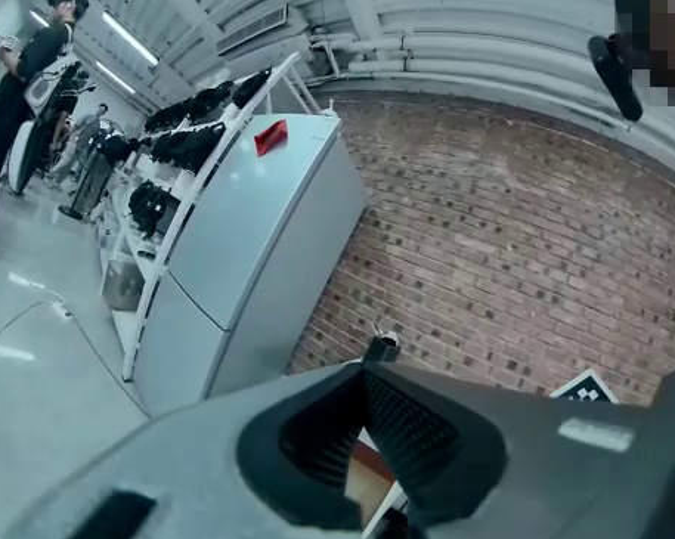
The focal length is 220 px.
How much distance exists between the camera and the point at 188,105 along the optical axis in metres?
1.410

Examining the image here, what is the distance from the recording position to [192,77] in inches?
107.20

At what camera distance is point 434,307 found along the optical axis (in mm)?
1001

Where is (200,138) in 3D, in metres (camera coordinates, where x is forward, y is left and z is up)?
(0.920, 0.701, 0.643)

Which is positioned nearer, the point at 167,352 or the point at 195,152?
the point at 167,352

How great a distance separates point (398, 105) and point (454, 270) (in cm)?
131.7

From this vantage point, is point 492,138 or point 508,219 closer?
point 508,219

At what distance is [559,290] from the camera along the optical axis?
761mm

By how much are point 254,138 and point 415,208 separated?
878 mm

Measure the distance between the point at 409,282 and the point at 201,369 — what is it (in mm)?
972

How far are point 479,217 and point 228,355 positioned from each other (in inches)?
50.72

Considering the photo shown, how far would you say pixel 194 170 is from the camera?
96.4 cm

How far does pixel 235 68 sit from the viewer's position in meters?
1.906

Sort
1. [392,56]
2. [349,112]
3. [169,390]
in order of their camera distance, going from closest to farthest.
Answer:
1. [169,390]
2. [392,56]
3. [349,112]

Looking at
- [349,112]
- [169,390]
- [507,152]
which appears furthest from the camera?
[349,112]

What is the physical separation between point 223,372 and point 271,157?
848mm

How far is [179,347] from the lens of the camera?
0.778 m

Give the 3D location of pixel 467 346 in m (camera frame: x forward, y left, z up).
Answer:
(0.899, -0.584, -0.360)

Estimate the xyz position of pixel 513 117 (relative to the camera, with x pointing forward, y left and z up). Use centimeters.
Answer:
(100.6, -113.8, 98.3)

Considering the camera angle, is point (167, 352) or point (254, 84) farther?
point (254, 84)

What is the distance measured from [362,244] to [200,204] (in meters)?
0.850

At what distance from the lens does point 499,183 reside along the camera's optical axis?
38.54 inches

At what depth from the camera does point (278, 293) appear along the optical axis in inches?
34.35
